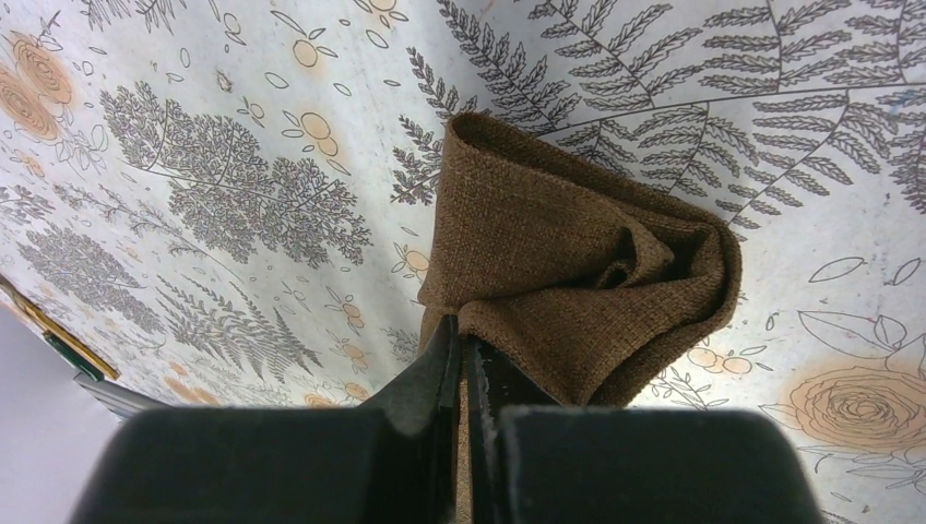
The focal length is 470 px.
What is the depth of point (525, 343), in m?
0.13
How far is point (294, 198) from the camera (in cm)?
18.7
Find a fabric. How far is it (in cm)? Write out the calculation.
Location: (586, 272)
Endpoints: (436, 220), (704, 337)
Size in pixels = sqrt((704 - 436)**2 + (337 - 220)**2) = 292 px
Physical size ~ 8.0 cm
Distance = focal length * physical size / size in pixels = 470 * 8.0 / 292 = 12.9 cm
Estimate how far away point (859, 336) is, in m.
0.13
